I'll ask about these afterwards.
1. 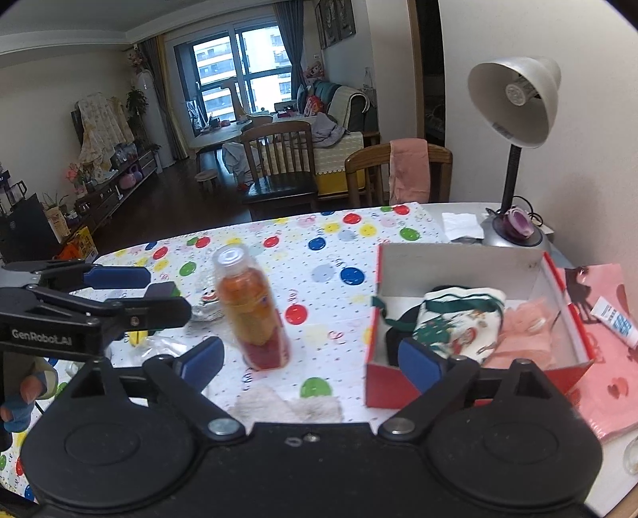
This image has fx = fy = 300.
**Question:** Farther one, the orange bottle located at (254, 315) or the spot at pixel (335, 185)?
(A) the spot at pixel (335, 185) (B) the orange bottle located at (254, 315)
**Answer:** A

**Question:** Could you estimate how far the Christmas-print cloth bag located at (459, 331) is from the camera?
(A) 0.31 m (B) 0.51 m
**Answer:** A

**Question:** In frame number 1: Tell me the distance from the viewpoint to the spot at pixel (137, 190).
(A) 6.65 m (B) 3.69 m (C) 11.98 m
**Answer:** B

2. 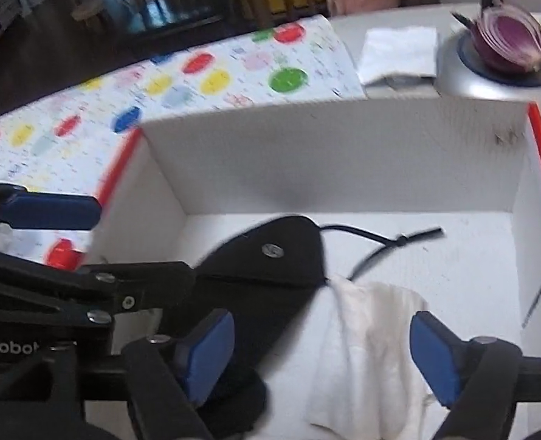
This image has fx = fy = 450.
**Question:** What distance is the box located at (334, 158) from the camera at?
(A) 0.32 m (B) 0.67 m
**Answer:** A

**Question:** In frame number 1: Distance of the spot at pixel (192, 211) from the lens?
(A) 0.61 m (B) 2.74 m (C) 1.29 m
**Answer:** B

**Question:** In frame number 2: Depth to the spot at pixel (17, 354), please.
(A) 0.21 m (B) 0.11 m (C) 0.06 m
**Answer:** B

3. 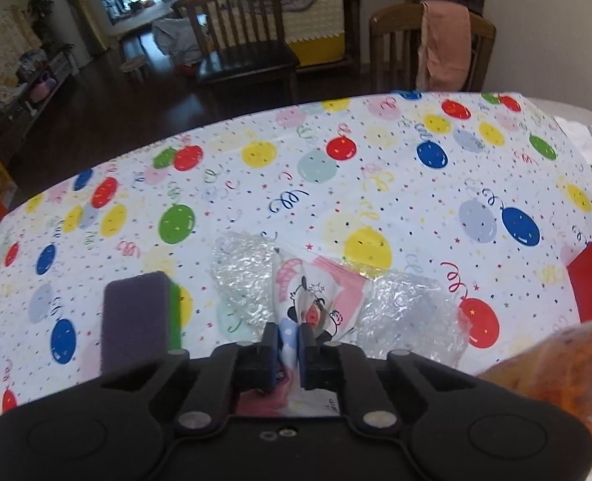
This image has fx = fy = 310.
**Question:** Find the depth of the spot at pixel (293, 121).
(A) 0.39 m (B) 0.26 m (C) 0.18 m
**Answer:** A

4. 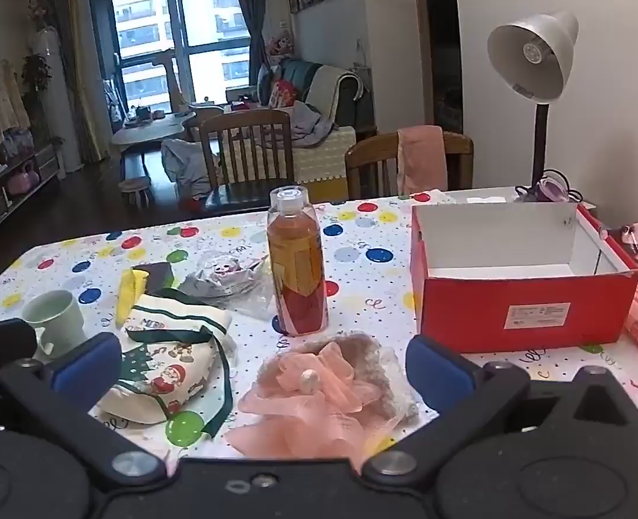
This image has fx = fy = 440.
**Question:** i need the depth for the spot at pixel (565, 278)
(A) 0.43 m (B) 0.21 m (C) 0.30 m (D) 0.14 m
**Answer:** A

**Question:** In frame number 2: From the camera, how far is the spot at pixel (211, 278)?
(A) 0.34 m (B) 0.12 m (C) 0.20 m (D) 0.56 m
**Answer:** A

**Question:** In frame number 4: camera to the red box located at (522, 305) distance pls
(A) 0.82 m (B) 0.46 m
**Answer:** B

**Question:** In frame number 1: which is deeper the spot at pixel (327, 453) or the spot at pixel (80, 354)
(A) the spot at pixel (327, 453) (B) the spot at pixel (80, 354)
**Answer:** B

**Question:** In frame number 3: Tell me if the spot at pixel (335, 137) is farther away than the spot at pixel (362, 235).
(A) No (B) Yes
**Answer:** B

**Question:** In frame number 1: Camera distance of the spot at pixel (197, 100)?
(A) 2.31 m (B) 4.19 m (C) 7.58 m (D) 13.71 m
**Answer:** B

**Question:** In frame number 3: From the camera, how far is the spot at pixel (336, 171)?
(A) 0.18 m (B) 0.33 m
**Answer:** B

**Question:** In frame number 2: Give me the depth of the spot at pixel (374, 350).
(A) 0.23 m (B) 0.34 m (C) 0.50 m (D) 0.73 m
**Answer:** A

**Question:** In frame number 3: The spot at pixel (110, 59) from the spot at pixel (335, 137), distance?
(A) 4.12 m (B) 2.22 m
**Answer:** A

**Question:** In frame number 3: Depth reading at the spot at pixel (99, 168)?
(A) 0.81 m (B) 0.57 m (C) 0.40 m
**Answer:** C

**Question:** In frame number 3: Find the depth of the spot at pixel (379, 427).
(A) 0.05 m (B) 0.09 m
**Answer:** A

